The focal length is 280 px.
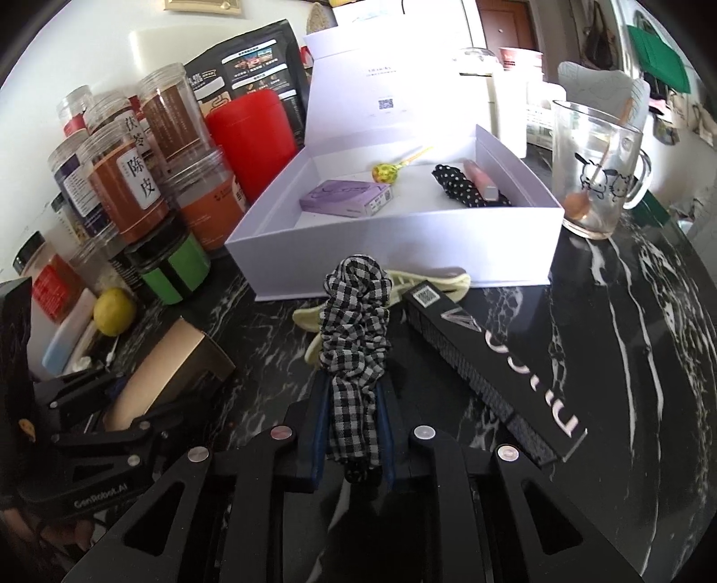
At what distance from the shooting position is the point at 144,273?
21.3cm

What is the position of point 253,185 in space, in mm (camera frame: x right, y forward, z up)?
(-118, 294, 145)

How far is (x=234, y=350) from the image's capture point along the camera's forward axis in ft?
0.61

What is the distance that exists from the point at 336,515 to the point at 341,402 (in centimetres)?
6.1

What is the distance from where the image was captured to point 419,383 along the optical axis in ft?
0.46

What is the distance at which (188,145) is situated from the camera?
209 millimetres

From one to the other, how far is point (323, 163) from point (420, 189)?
143 mm

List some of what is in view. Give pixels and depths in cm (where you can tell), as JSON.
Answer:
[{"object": "purple carton", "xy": [345, 197], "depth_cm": 25.7}, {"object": "glossy black marble table", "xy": [628, 359]}, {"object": "black-and-white gingham scrunchie", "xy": [356, 322], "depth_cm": 11.7}, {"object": "long black box", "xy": [489, 363], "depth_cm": 11.0}, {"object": "yellow lemon", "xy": [114, 311], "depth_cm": 21.9}]

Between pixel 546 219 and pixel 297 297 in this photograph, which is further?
pixel 297 297

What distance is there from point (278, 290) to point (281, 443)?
5.72 inches

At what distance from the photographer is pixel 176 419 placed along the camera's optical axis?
0.12m

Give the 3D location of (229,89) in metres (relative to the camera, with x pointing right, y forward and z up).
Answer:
(-0.182, 0.284, 0.322)

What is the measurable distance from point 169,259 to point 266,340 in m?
0.13

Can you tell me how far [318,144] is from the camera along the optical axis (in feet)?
1.02

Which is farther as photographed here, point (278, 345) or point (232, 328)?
point (232, 328)

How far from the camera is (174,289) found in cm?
23.1

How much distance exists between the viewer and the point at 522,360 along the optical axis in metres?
0.13

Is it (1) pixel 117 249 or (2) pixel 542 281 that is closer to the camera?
(2) pixel 542 281
